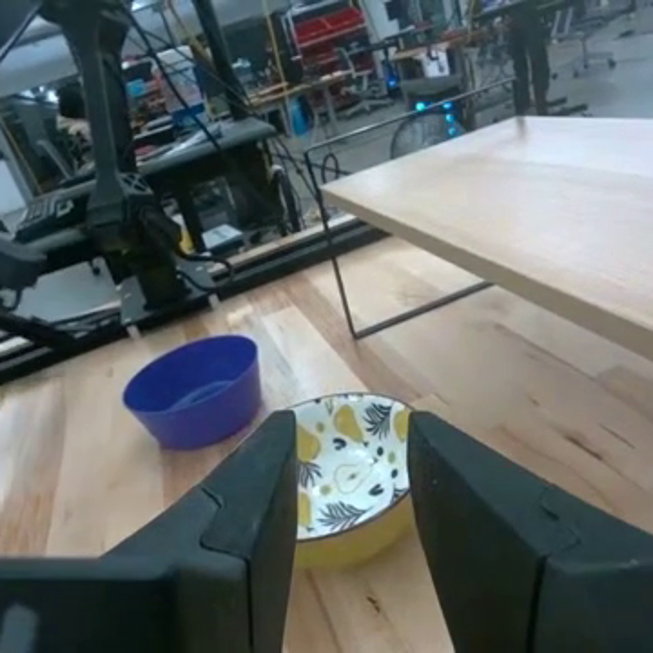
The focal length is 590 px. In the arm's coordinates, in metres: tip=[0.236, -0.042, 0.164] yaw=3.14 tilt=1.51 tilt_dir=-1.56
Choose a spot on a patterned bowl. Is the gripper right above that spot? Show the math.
Patterned bowl: pixel (336, 436)
Where the gripper would land: below the picture
Gap right in the picture: about -0.021 m
Gap up in the picture: about 0.218 m
Picture right, in the arm's axes = (cos(yaw), sin(yaw)) = (cos(3.14), sin(3.14)) = (-1.000, 0.002)
Picture up, in the arm's axes = (-sin(yaw), cos(yaw)) = (-0.002, -1.000)
Move = gap right * picture right + gap up * picture up = -0.021 * (-1.000, 0.002) + 0.218 * (-0.002, -1.000) = (0.021, -0.218) m
New position = tip + move = (0.236, -0.042) + (0.021, -0.218) = (0.257, -0.260) m
Distance to move = sqrt(0.021^2 + (-0.218)^2) = 0.219 m
Lined up (within 0.02 m)? 0.219 >= 0.02, so no
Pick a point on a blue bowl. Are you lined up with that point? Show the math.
Blue bowl: pixel (204, 405)
Where the gripper would land: below the picture
Gap right in the picture: about -0.119 m
Gap up in the picture: about 0.291 m
Picture right, in the arm's axes = (cos(yaw), sin(yaw)) = (cos(3.14), sin(3.14)) = (-1.000, 0.002)
Picture up, in the arm's axes = (-sin(yaw), cos(yaw)) = (-0.002, -1.000)
Move = gap right * picture right + gap up * picture up = -0.119 * (-1.000, 0.002) + 0.291 * (-0.002, -1.000) = (0.118, -0.291) m
New position = tip + move = (0.236, -0.042) + (0.118, -0.291) = (0.354, -0.333) m
Distance to move = sqrt(0.118^2 + (-0.291)^2) = 0.314 m
Lined up (within 0.02 m)? 0.314 >= 0.02, so no
